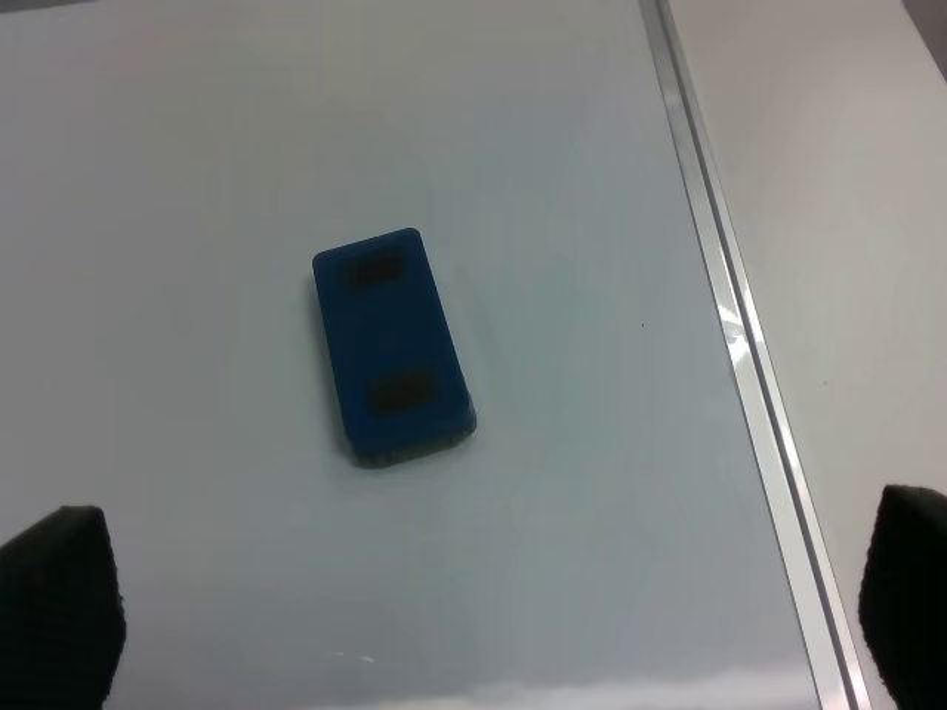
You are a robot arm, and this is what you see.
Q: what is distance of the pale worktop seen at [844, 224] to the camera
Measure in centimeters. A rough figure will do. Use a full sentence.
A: From the lens, the pale worktop seen at [844, 224] is about 44 centimeters away.
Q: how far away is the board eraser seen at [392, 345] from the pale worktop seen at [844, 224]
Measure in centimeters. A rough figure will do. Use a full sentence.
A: The distance separating the pale worktop seen at [844, 224] and the board eraser seen at [392, 345] is roughly 23 centimeters.
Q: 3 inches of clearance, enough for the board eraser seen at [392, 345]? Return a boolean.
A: True
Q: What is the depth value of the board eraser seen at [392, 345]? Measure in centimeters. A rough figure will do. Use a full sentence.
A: From where the picture was taken, the board eraser seen at [392, 345] is about 40 centimeters away.
